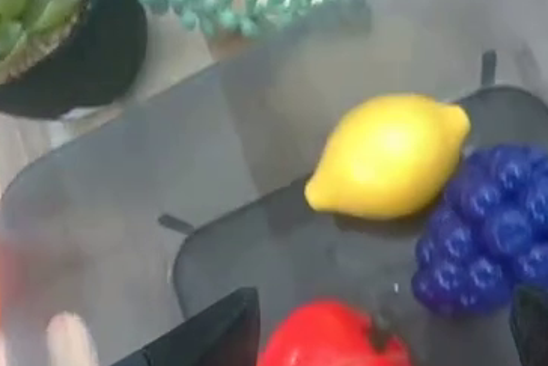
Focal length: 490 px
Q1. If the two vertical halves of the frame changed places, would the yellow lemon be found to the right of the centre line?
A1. No.

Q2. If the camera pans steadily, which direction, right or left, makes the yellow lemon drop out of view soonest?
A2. Left.

